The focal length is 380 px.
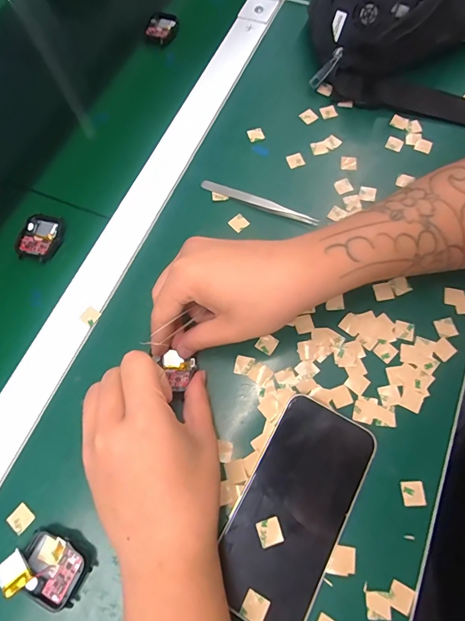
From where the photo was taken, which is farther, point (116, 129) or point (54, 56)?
point (116, 129)

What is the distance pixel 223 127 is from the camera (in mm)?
398

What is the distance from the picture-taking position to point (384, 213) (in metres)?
0.268

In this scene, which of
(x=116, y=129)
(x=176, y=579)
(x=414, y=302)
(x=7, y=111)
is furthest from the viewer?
(x=7, y=111)

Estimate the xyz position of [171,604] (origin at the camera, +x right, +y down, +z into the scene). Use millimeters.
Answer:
(-33, 159, 217)

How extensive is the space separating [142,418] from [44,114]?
117.0 centimetres

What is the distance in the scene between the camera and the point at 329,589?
26.7cm

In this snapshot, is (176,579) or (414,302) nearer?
(176,579)

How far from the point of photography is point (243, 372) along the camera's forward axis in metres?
0.314

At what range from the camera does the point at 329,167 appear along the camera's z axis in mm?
378

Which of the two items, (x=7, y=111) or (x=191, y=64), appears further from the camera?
(x=7, y=111)

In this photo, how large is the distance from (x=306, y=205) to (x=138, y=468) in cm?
26.5

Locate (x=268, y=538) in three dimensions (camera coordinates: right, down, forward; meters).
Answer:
(0.024, 0.154, 0.268)

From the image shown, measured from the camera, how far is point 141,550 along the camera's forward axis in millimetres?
226

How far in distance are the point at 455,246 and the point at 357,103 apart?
0.214 metres

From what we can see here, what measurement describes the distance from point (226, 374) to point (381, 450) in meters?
0.130

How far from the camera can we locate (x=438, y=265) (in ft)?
0.937

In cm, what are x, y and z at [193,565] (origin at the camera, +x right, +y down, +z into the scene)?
(-2.2, 14.3, 22.4)

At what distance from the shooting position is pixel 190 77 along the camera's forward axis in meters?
0.818

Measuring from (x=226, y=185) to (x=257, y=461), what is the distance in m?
0.250

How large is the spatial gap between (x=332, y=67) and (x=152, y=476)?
0.412 m

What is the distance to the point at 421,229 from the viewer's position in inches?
10.46

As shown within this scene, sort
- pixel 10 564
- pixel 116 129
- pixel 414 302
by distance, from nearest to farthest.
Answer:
pixel 10 564 → pixel 414 302 → pixel 116 129
